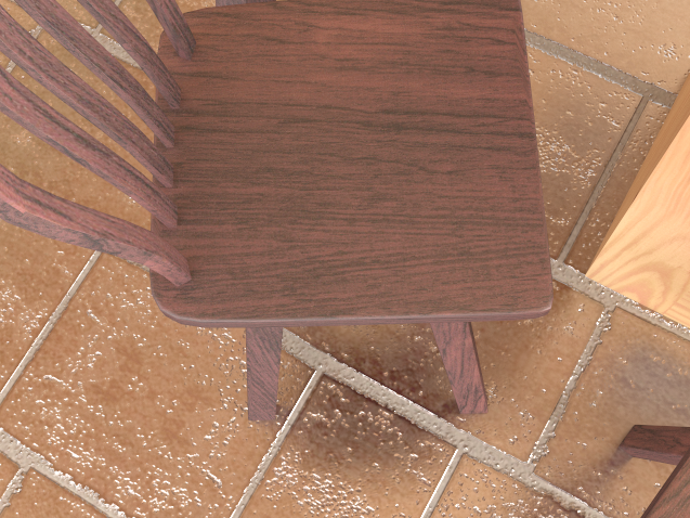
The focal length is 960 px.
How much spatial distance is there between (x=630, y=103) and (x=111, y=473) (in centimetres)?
127

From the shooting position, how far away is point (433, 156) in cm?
105

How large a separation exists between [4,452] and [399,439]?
755 mm

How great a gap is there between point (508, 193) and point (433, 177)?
0.08 meters

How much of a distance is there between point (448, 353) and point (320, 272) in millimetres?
481

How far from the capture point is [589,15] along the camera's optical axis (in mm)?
2059

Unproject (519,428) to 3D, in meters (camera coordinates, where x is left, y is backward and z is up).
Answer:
(-0.32, -1.80, -0.31)

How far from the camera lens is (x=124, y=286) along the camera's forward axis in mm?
1922

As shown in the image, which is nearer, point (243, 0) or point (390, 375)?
point (243, 0)

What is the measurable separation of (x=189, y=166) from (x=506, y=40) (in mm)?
386

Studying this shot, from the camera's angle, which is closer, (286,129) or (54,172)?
(286,129)

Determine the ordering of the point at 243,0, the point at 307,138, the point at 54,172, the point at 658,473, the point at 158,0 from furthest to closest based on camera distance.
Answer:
the point at 54,172 → the point at 658,473 → the point at 243,0 → the point at 307,138 → the point at 158,0

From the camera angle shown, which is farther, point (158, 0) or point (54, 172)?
point (54, 172)

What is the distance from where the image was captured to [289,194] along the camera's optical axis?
105 centimetres

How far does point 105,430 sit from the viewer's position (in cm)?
183

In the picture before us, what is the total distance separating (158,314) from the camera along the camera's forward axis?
6.23 feet

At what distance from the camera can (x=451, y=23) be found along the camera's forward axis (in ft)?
3.61

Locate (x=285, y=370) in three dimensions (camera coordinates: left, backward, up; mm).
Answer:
(115, -1855, -214)

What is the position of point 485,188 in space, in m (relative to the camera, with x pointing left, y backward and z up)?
(-0.15, -1.04, 0.08)

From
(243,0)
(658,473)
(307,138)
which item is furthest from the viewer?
(658,473)

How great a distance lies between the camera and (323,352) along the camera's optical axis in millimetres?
1863

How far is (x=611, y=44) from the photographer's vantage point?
204 cm

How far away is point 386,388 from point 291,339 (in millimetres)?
205
